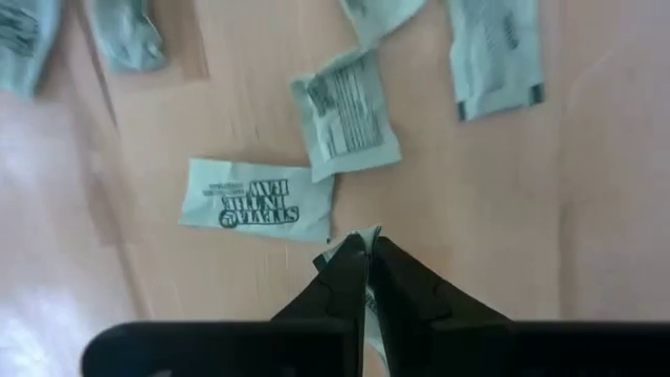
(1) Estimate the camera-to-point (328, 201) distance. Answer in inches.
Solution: 5.4 in
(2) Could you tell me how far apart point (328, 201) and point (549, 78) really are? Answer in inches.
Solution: 3.7 in
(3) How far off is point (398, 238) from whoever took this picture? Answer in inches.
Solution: 5.5 in
